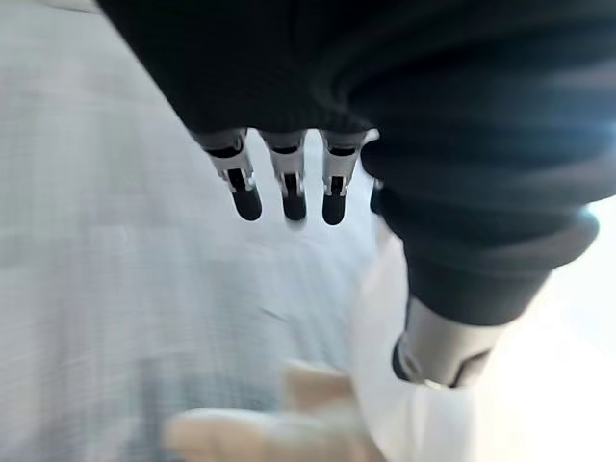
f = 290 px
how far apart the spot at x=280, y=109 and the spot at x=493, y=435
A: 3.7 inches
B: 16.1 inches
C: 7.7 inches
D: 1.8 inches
C: 7.7 inches
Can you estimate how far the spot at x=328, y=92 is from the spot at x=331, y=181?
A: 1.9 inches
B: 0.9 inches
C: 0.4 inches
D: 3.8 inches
D: 3.8 inches
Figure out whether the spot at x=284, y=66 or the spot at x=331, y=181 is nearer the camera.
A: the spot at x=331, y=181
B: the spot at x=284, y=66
B: the spot at x=284, y=66
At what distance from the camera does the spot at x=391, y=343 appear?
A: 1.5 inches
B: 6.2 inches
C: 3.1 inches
B: 6.2 inches
